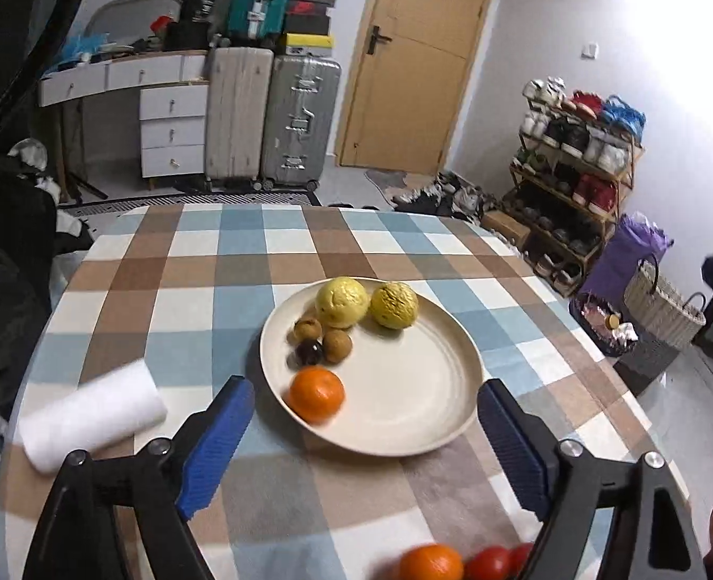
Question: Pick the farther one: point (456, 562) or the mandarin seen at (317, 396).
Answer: The mandarin seen at (317, 396) is the more distant one.

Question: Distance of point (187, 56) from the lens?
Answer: Estimated at 1.343 m.

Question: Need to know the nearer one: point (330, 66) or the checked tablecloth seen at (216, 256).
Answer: The checked tablecloth seen at (216, 256), I think.

